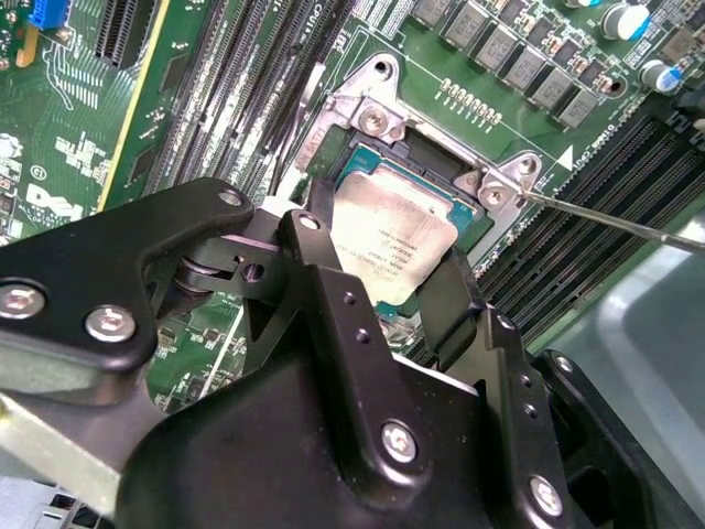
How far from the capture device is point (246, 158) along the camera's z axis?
14.1 cm

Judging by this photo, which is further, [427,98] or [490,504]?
[427,98]

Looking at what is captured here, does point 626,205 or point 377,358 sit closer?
point 377,358

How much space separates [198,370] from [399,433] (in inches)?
6.23

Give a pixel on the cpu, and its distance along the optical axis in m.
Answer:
(391, 236), 0.151 m

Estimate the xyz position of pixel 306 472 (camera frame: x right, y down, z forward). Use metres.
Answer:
(-0.006, 0.029, 0.060)

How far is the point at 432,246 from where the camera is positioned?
15.3cm

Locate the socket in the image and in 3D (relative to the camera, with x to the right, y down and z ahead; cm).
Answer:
(368, 116), at (0.5, -4.3, 13.0)

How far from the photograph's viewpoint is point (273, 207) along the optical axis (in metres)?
0.125

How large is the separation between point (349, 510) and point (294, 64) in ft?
0.376

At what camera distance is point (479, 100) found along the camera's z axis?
0.132 meters

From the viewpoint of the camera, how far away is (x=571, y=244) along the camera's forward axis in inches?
6.10

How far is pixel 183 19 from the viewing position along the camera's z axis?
10.3 cm

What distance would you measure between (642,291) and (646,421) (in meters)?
0.049

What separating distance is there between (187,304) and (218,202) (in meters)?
0.026

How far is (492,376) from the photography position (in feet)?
0.322

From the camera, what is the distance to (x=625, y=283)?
0.166 m

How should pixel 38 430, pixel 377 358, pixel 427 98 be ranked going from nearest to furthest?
pixel 38 430, pixel 377 358, pixel 427 98

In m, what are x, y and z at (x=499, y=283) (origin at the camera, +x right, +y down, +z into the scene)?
(0.057, 0.009, 0.167)
